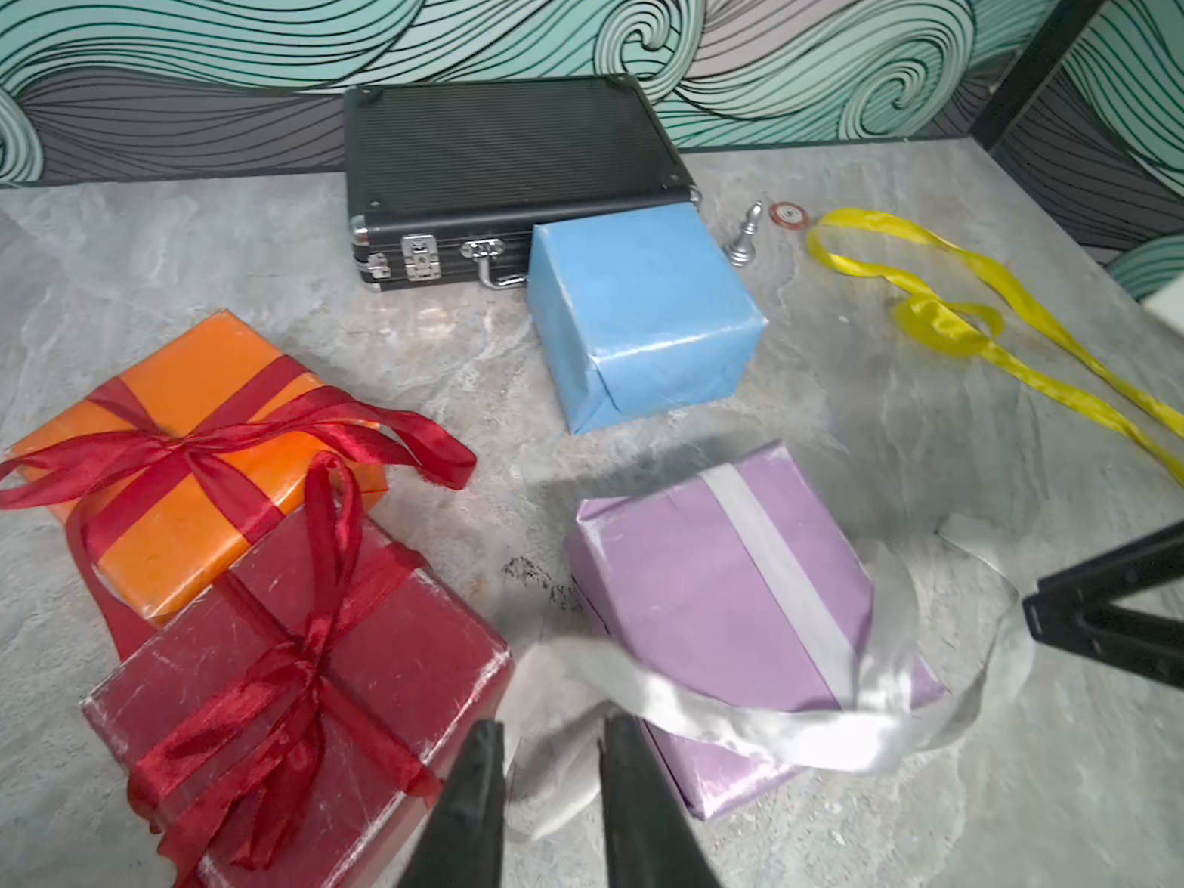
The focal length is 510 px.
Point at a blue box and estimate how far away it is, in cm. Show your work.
Position in the image: (649, 319)
Endpoints: (623, 213), (671, 408)
Span in the image = sqrt((671 - 623)^2 + (408 - 213)^2) = 201 px
Physical span ≈ 14.3 cm
Distance = focal length * physical span / span in the image = 510 * 14.3 / 201 = 36.3 cm
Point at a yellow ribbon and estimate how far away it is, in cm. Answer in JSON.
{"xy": [932, 319], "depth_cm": 45.8}
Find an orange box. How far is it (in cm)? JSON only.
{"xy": [180, 546], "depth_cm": 24.3}
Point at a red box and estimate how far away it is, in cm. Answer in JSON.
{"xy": [422, 663], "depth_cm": 22.8}
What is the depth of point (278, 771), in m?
0.202
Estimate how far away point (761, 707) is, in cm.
22.4
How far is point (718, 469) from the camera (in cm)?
28.3
